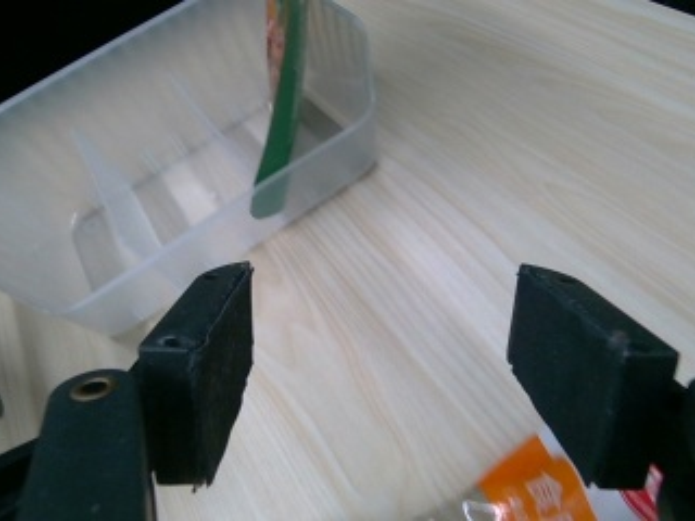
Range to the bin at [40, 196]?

32.5 centimetres

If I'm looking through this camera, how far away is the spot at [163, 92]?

33.5 centimetres

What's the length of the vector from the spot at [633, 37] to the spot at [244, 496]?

38.8 centimetres

